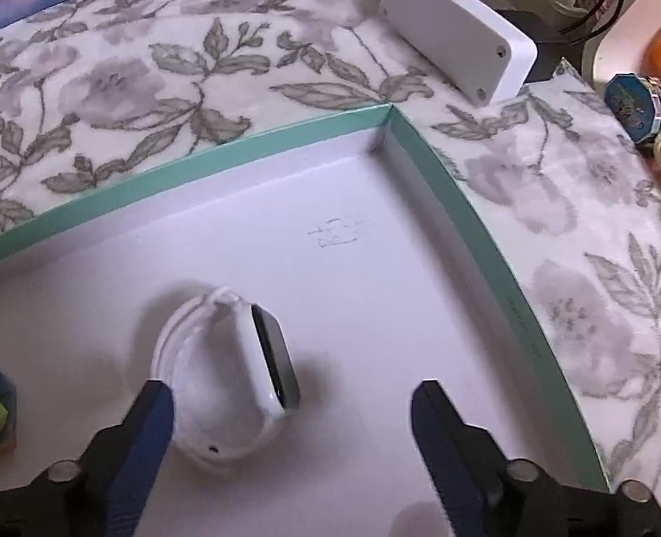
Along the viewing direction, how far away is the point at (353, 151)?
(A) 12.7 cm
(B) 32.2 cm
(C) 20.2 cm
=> (C) 20.2 cm
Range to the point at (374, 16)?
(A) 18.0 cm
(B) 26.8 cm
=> (B) 26.8 cm
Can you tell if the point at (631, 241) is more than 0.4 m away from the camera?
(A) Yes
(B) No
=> (B) No
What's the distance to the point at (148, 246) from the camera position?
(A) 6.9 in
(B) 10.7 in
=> (A) 6.9 in
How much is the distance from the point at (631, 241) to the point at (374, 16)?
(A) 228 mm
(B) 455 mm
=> (A) 228 mm
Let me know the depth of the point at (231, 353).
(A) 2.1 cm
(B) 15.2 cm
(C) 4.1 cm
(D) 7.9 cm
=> (B) 15.2 cm
